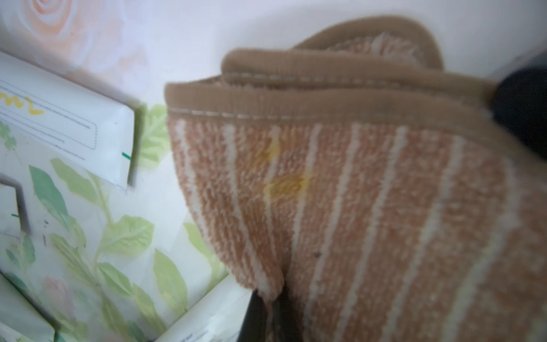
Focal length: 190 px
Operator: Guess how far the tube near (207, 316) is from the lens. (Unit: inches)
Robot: Approximately 4.9 in
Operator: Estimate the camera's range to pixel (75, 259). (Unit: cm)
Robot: Approximately 16.1 cm
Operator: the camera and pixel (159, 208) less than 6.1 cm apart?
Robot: No
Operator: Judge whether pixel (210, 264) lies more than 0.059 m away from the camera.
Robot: Yes
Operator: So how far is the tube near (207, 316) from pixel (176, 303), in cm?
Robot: Approximately 3.0 cm
